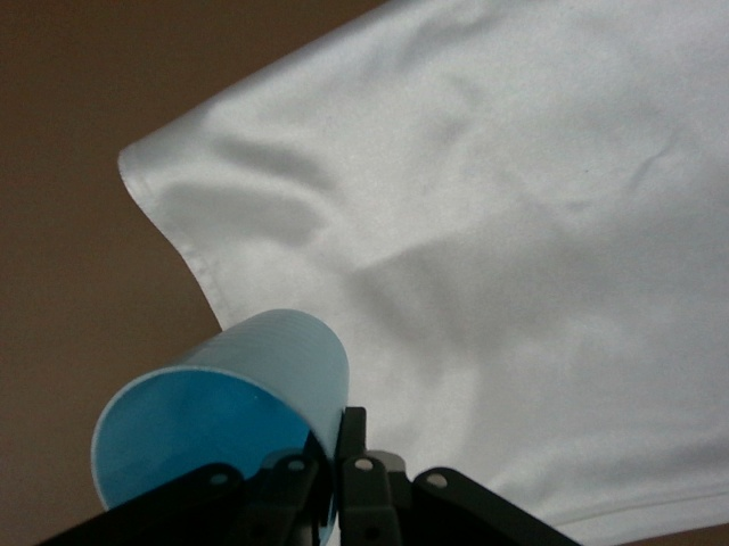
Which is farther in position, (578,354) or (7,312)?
(7,312)

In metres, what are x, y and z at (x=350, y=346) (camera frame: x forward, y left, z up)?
(0.288, 0.012, -0.045)

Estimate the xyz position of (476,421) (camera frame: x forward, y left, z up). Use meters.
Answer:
(0.280, -0.069, -0.091)

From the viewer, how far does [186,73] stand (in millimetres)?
274

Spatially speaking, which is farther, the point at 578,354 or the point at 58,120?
the point at 58,120

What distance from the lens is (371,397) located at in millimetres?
291

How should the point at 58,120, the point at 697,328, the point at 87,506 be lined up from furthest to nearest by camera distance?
the point at 87,506 > the point at 58,120 > the point at 697,328

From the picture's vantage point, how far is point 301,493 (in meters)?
0.105

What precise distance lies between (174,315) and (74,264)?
84mm

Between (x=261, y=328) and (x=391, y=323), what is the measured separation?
0.436ft

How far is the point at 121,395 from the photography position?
129 millimetres

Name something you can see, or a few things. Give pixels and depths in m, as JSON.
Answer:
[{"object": "cup", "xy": [229, 404], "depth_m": 0.195}]

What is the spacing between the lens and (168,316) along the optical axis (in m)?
0.310

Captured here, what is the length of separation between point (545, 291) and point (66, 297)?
332 millimetres

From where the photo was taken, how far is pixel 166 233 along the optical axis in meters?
0.282

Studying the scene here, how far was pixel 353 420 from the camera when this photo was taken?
0.149 metres

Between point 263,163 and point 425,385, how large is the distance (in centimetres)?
17.1

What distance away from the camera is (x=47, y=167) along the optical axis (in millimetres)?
304
